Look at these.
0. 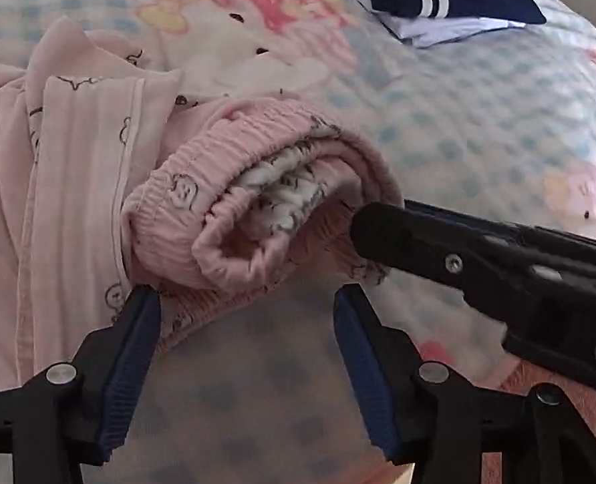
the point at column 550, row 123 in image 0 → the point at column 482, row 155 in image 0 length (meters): 0.13
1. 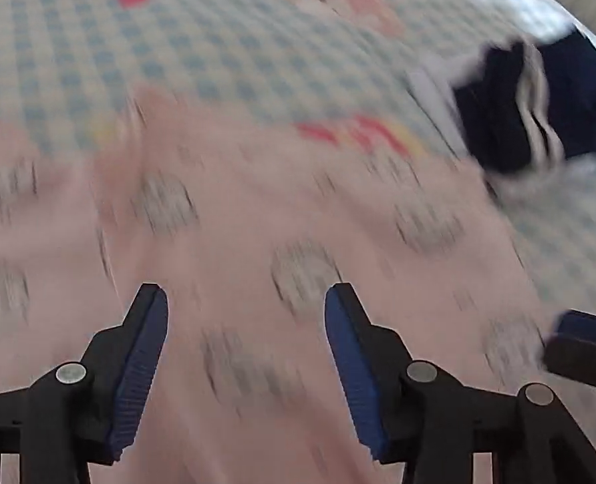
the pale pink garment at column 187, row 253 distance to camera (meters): 0.21
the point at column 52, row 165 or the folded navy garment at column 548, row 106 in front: point at column 52, row 165
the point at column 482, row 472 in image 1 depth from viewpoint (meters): 0.17
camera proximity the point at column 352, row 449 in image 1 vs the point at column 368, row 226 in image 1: point at column 352, row 449 in image 1
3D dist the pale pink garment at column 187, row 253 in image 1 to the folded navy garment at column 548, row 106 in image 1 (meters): 0.32
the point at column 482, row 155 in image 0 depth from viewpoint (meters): 0.28
